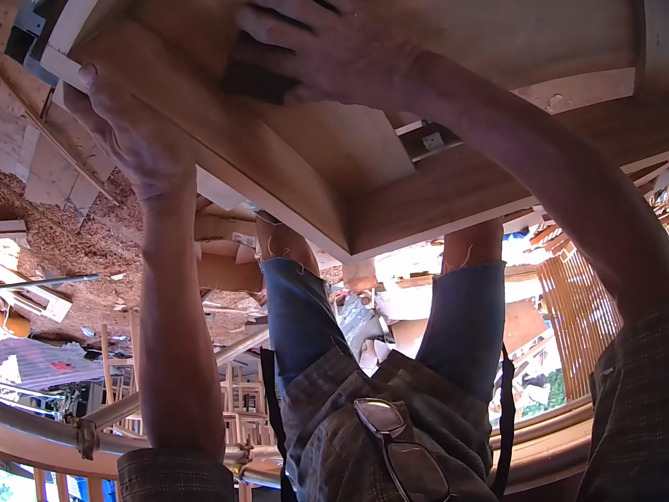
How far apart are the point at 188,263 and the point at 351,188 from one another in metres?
0.217

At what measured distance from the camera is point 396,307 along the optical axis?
2.255 meters

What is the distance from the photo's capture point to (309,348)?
39.9 cm

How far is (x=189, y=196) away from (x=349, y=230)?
215mm

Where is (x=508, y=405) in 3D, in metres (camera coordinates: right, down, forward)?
(0.249, 0.210, 0.313)

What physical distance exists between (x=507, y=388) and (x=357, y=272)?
918 millimetres

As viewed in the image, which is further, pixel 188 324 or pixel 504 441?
pixel 504 441

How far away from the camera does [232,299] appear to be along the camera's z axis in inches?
69.22

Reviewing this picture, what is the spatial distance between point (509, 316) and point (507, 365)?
9.077ft

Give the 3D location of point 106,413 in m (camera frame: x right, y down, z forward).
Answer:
(-0.493, 0.347, 0.413)

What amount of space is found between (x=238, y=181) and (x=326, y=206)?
0.123m

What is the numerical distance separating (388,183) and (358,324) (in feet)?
7.283

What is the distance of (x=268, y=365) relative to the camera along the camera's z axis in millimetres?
402

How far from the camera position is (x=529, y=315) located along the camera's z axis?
226.1 centimetres

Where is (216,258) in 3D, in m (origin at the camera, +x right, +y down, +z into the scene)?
(-0.482, 0.025, 1.125)

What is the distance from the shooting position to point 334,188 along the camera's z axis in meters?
0.342

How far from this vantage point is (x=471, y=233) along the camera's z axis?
13.64 inches

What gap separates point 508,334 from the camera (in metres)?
2.432

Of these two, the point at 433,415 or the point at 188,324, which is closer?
the point at 188,324

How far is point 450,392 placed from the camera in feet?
1.103
